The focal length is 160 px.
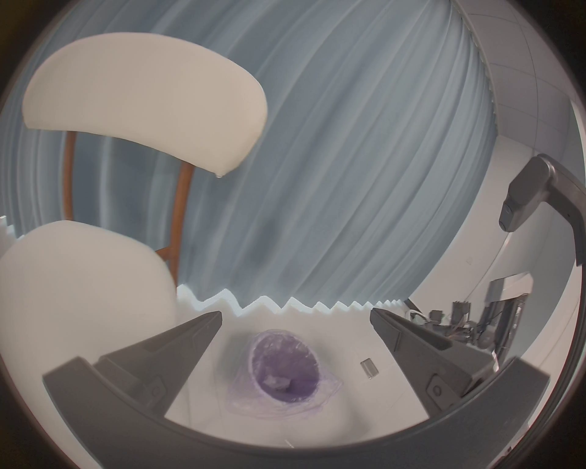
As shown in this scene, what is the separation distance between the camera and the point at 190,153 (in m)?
0.196

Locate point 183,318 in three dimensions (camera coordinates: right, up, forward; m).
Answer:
(-0.459, -0.350, 0.537)

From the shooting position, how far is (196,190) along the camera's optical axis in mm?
440

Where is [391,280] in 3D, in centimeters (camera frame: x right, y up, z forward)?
(80.9, -37.2, 114.6)

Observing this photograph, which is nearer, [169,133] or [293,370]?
[169,133]

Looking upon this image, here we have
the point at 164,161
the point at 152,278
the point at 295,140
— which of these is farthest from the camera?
the point at 295,140

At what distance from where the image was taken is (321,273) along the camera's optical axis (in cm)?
85.7

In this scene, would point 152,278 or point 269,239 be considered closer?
point 152,278

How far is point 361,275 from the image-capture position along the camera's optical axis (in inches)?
36.65

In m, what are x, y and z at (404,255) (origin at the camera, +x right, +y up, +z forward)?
(0.825, -0.152, 1.014)

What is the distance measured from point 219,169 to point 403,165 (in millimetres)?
765

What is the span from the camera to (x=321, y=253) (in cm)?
69.1

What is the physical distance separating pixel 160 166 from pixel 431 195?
4.209ft

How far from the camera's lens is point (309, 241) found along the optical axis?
703mm

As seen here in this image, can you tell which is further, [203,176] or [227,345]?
[227,345]

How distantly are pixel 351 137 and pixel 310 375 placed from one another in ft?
2.681

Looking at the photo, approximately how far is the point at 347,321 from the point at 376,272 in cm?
40.9

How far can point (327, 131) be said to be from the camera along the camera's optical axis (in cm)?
43.6

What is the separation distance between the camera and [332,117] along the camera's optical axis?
1.386 feet

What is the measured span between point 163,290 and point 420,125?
40.77 inches

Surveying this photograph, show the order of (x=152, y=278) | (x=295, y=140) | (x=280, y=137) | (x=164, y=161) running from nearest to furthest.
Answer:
(x=152, y=278) < (x=164, y=161) < (x=280, y=137) < (x=295, y=140)

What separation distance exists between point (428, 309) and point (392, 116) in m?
2.185

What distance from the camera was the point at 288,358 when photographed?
0.450 metres
